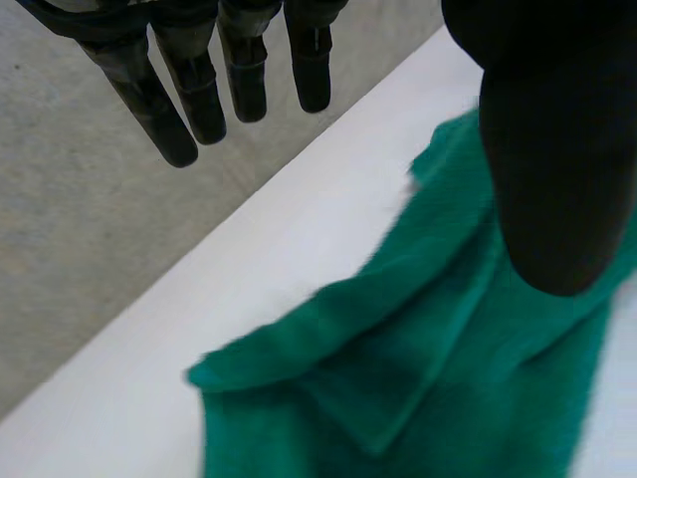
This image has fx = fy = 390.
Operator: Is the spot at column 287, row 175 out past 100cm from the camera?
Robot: no
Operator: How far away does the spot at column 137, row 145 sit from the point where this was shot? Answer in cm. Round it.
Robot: ~55cm
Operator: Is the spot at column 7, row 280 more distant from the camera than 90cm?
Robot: no
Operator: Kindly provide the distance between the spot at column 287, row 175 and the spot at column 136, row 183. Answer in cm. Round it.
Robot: ~23cm
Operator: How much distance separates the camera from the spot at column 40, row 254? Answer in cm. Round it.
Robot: ~51cm
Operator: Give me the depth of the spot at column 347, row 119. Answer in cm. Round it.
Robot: ~69cm
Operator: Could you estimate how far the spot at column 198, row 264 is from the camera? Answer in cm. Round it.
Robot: ~58cm
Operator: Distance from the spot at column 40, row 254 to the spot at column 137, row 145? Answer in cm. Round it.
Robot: ~19cm
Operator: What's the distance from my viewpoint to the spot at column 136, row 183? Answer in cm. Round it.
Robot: ~56cm
